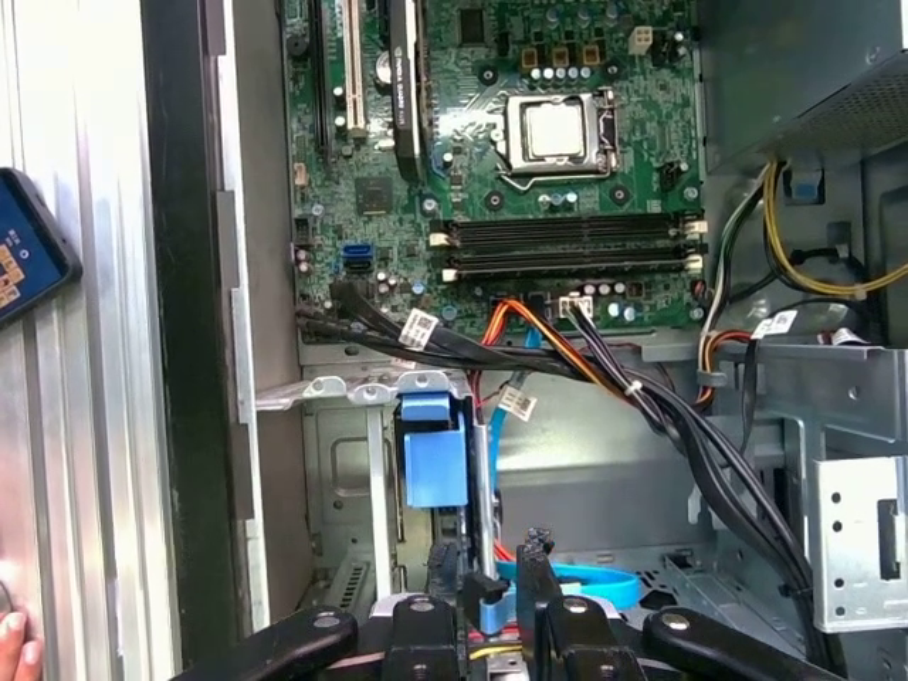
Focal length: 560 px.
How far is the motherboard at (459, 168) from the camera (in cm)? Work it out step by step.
True size ≈ 24.4 cm
Endpoints: (292, 168), (698, 168)
Size in pixels = 698 - 292 = 406 px
Distance = focal length * true size / size in pixels = 560 * 24.4 / 406 = 33.7 cm
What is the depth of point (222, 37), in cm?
18.3
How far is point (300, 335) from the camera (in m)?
0.331
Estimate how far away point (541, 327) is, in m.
0.292
